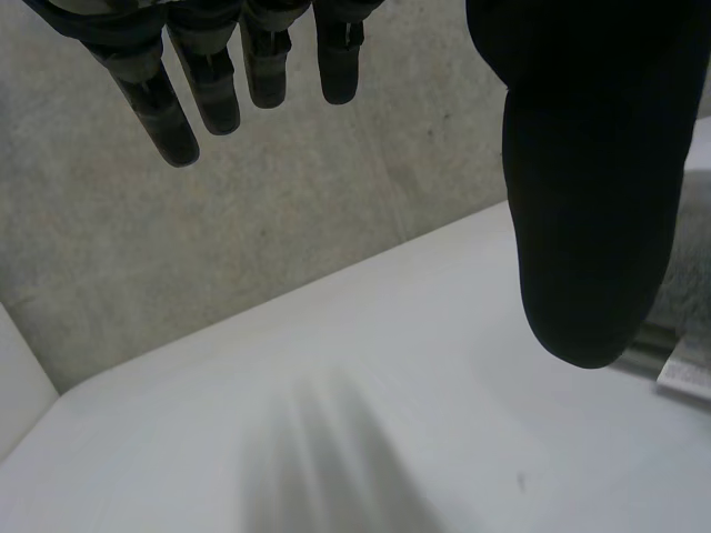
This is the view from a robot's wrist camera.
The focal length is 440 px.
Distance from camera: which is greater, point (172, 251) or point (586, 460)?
That would be point (172, 251).
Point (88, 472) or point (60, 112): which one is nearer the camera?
Point (88, 472) is closer to the camera.
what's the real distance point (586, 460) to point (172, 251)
It's about 58.1cm.
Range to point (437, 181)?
Approximately 71.7cm.
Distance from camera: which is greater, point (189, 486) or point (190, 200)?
Point (190, 200) is more distant.
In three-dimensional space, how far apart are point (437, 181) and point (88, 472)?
It's about 59.5cm.
